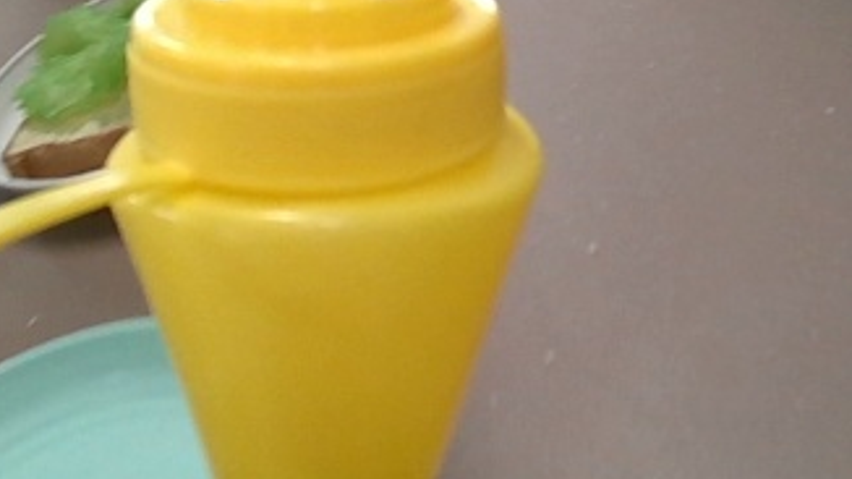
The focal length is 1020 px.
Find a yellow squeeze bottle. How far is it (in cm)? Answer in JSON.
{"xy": [314, 77], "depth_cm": 8.7}
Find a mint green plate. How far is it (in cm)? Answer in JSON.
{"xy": [53, 475], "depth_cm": 32.0}
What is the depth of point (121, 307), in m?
0.391
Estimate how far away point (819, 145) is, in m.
0.341
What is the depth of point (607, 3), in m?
0.454
